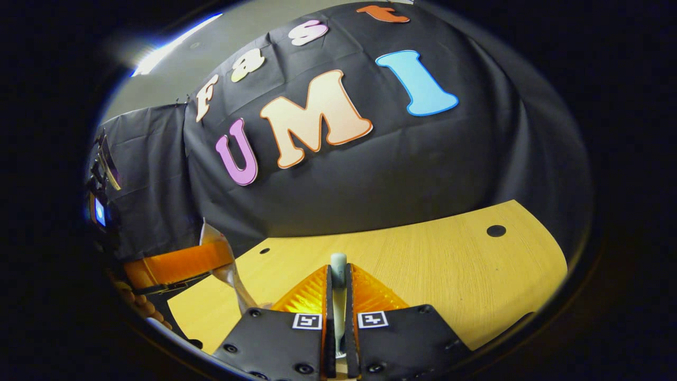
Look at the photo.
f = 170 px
(1) Straight-line distance, the spot at (345, 83) to the spot at (267, 165)?
Options: 8.2 inches | 18.0 inches
Solution: 18.0 inches
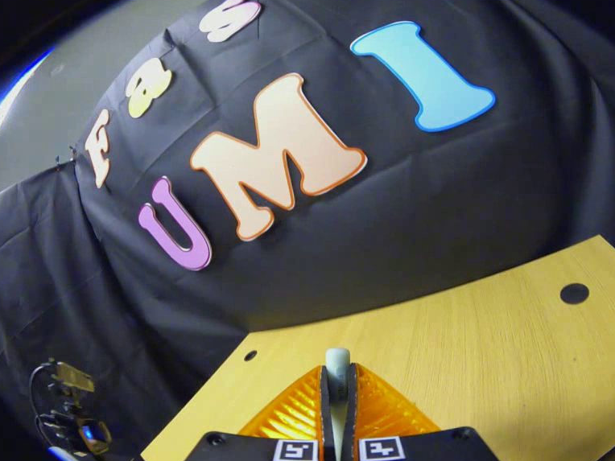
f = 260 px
(2) Straight-line distance, the spot at (335, 406) to the spot at (390, 174)?
Options: 9.4 inches | 61.2 inches | 17.6 inches | 32.8 inches
Solution: 17.6 inches
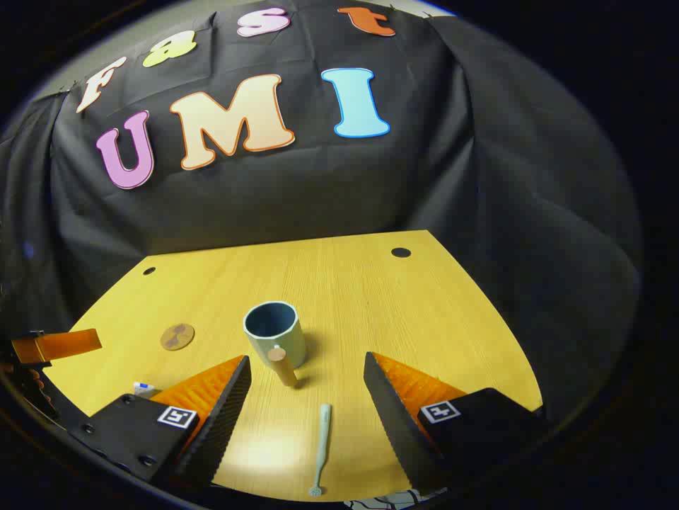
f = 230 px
(3) Straight-line distance, the spot at (404, 139) to the spot at (325, 239)?
Options: 7.9 inches | 17.1 inches | 11.6 inches | 25.2 inches
Solution: 17.1 inches
